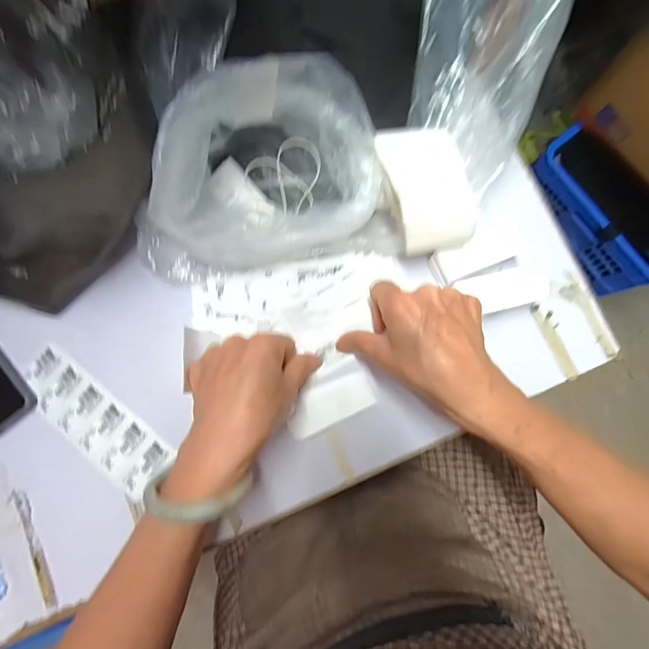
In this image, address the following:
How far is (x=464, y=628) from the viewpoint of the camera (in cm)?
28.1

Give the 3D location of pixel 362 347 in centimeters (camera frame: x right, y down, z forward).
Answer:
(3.1, 1.9, 30.3)

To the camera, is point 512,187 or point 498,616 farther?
point 512,187

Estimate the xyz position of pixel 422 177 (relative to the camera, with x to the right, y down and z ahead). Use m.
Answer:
(0.077, -0.115, 0.286)

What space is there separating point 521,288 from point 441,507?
23.2cm

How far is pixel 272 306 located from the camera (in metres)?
0.319

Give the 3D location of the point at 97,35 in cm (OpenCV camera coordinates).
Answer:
(-12.6, -16.0, 20.2)

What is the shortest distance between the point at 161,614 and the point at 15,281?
265mm

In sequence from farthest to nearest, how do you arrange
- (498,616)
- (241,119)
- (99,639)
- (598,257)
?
(598,257), (498,616), (241,119), (99,639)

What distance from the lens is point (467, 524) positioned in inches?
14.46

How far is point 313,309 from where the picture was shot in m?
0.324

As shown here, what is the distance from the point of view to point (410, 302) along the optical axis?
25.9 cm

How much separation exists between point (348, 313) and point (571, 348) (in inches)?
8.32

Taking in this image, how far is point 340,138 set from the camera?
0.959 feet

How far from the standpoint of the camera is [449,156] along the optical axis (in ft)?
0.944

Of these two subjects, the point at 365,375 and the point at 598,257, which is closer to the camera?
the point at 365,375

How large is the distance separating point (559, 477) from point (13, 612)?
43.3 cm

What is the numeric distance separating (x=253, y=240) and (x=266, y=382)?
0.104 meters

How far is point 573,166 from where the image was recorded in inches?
38.53

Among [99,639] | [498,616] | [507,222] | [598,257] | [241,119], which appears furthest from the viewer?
[598,257]

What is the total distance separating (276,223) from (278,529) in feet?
0.944

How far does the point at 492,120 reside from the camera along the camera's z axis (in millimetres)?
319

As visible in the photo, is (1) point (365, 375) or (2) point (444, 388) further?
(1) point (365, 375)
